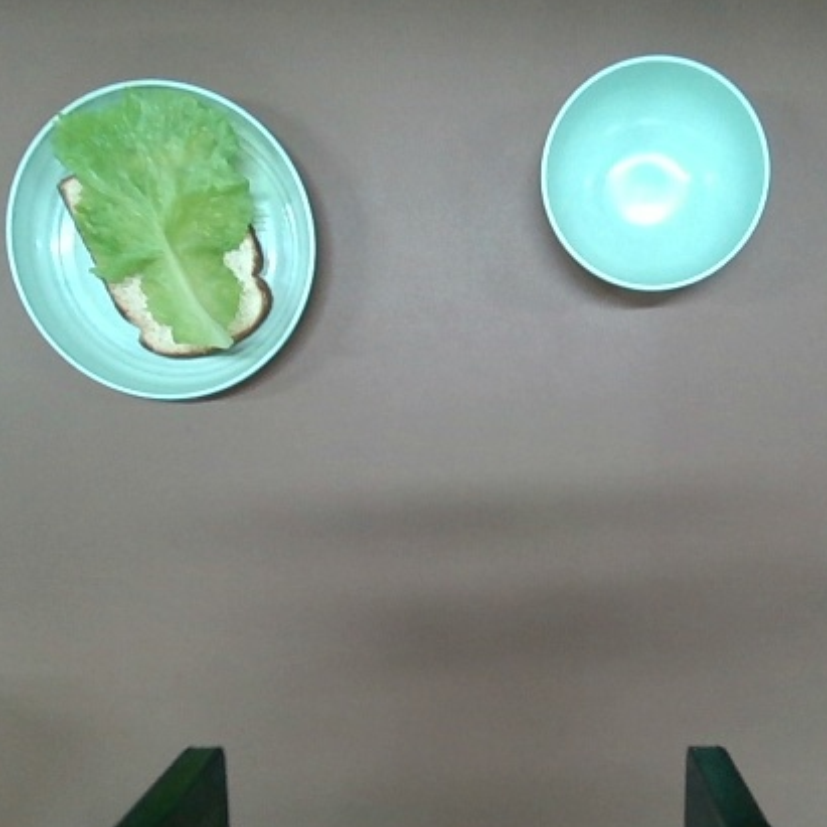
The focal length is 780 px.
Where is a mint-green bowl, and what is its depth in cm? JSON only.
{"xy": [654, 159], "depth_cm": 50.4}
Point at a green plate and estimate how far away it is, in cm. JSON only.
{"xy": [73, 314], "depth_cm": 51.8}
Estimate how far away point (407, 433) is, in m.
0.538
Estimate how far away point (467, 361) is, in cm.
53.1
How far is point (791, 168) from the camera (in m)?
0.511
